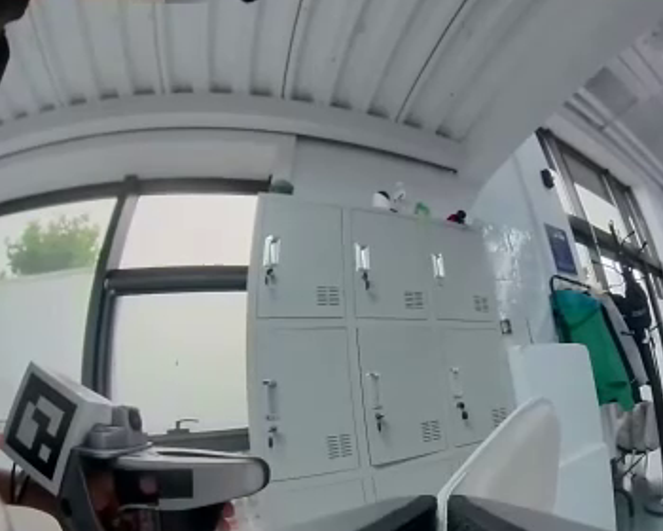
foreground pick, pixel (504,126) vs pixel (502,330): Pixel (502,330)
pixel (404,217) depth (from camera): 114.9 cm
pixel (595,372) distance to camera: 108.3 cm
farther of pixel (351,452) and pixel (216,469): Pixel (351,452)
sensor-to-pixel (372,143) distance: 191.9 cm
